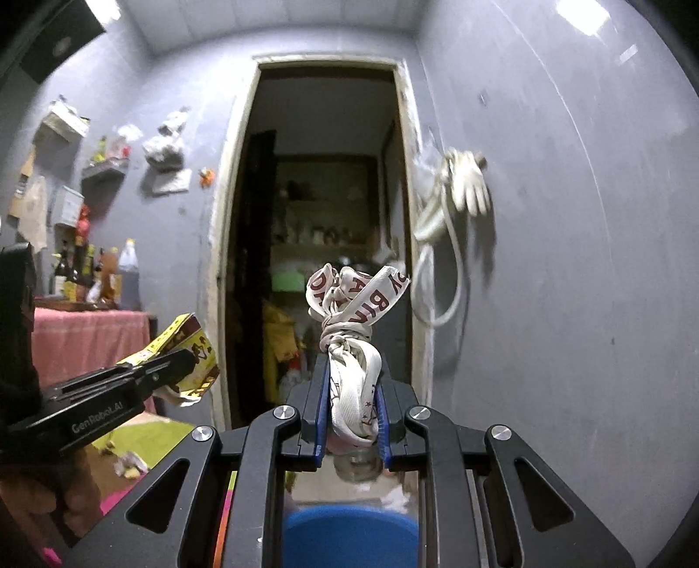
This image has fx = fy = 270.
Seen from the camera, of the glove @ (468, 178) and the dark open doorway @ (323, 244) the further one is the dark open doorway.
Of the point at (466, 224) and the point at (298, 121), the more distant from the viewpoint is the point at (298, 121).
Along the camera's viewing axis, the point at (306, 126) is 1.72m out.
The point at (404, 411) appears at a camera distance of 0.08m.
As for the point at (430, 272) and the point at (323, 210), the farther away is the point at (323, 210).
